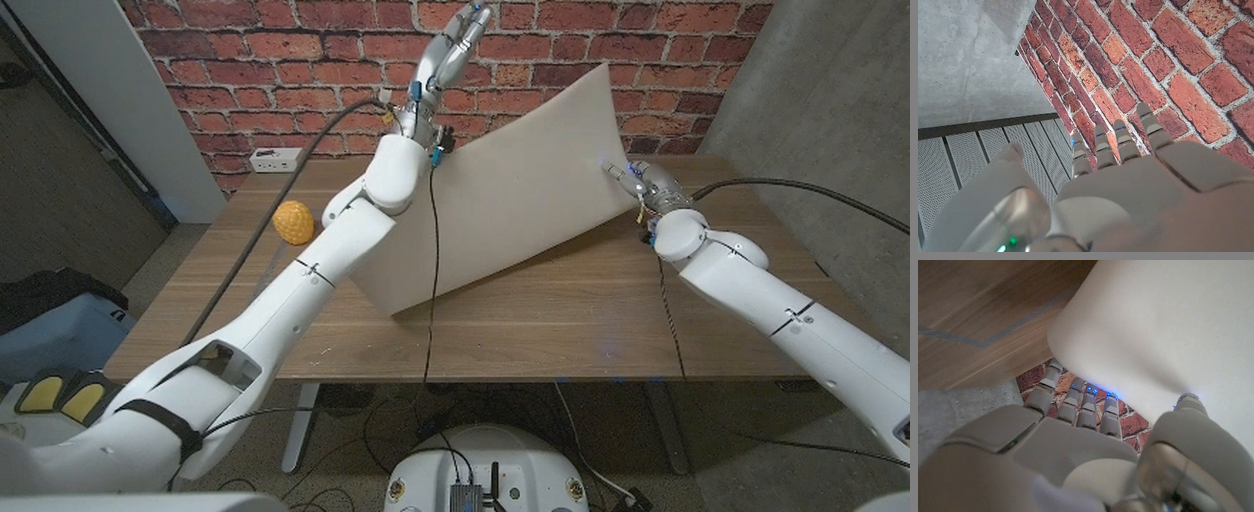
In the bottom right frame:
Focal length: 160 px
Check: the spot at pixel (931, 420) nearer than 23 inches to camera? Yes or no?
yes

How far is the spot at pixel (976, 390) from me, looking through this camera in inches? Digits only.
22.1

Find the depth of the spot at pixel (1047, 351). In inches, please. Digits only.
19.7

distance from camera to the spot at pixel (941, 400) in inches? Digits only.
18.1

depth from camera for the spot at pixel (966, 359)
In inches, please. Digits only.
14.6

